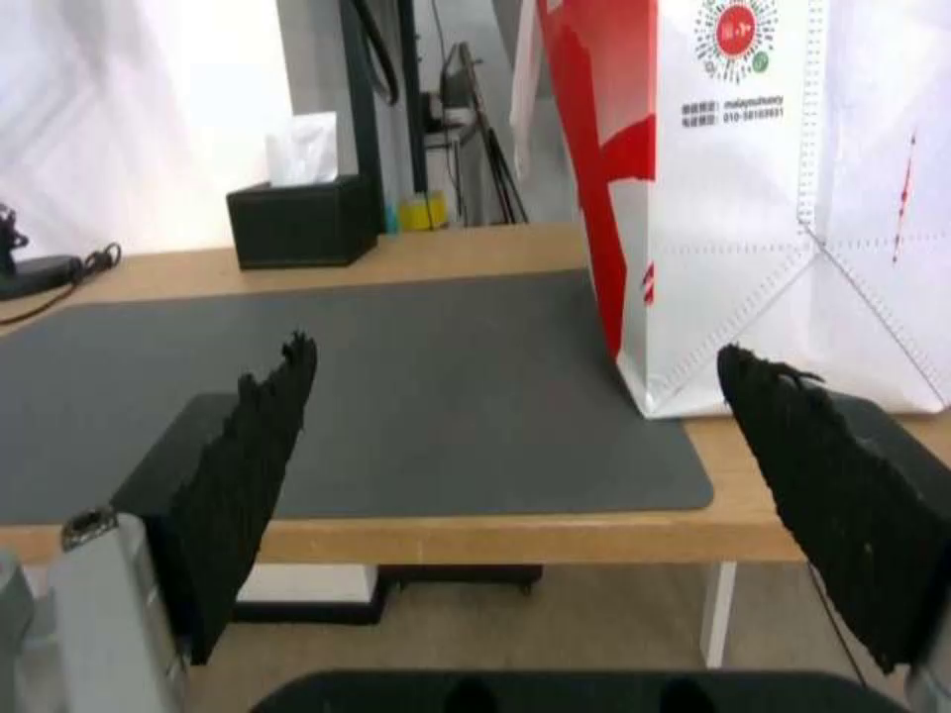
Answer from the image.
- What's the real length of the black tissue box, longest dimension?
a) 0.240m
b) 0.447m
c) 0.129m
- a
